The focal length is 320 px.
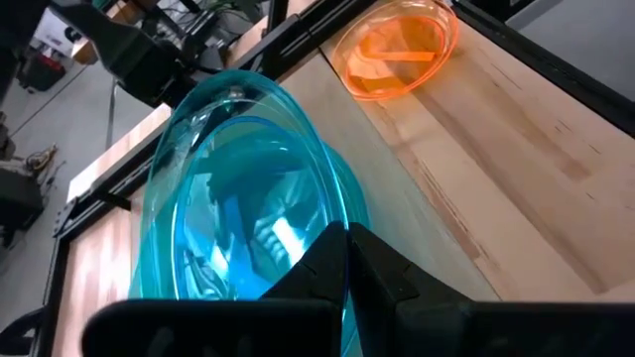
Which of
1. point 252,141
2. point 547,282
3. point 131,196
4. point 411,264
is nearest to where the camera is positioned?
point 411,264

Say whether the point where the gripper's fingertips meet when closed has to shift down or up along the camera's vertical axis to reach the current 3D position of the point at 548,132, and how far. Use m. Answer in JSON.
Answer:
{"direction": "up", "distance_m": 0.061}

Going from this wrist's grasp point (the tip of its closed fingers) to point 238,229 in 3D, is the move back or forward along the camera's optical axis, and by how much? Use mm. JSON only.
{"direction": "forward", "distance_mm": 62}

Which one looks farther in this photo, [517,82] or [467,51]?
[467,51]

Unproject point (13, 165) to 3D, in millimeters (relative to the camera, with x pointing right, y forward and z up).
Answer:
(-3233, 3355, 167)

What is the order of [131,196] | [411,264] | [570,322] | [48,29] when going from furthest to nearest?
[48,29]
[131,196]
[411,264]
[570,322]

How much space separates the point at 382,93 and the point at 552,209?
213 millimetres

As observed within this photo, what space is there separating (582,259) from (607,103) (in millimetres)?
132

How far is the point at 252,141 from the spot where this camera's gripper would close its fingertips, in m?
0.087

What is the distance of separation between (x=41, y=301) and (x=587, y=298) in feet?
2.345

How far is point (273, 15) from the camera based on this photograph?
17.08 inches

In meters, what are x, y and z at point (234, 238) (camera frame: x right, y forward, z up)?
(-0.045, 0.171, -0.031)

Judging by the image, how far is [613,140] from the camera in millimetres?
248

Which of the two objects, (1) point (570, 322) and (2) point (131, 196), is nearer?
(1) point (570, 322)

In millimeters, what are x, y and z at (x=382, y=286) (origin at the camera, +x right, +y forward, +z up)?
(13, 65, -21)

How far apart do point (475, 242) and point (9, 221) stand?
391.3 centimetres

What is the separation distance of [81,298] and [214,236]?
482 millimetres

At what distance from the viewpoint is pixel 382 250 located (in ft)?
0.267

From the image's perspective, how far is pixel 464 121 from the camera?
317 mm

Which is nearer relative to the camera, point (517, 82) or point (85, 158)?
point (517, 82)

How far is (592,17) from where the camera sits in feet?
0.969

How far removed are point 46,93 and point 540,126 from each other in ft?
19.601

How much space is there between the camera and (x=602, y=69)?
0.271 meters

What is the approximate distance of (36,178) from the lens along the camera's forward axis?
3.375 m

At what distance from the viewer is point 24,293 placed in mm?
2426

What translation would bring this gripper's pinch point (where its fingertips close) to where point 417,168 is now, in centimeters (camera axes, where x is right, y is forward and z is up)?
(8.7, 21.1, 3.2)

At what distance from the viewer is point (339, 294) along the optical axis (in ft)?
0.199
